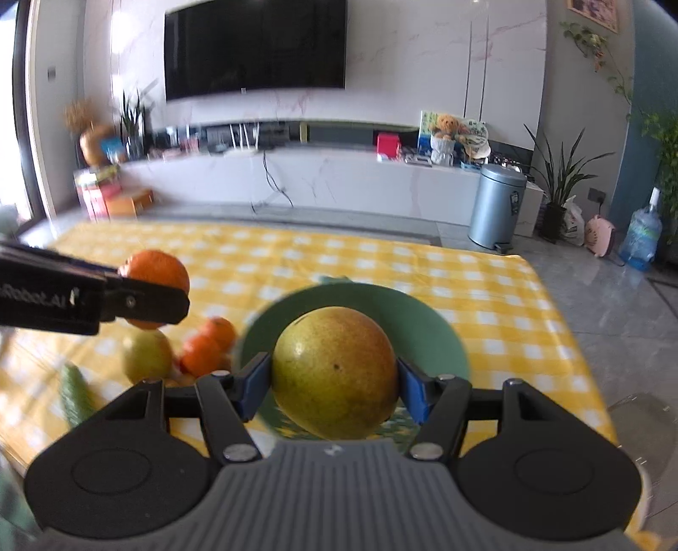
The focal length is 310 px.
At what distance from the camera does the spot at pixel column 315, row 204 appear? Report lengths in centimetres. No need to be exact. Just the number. 181
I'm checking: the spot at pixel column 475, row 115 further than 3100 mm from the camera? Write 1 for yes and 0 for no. 0
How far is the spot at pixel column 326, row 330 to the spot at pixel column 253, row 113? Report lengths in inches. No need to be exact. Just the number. 82
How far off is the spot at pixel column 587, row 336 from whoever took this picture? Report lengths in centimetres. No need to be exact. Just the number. 97
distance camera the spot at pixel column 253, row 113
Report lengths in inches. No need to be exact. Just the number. 70
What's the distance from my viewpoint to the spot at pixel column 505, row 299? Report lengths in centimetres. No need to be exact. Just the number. 46
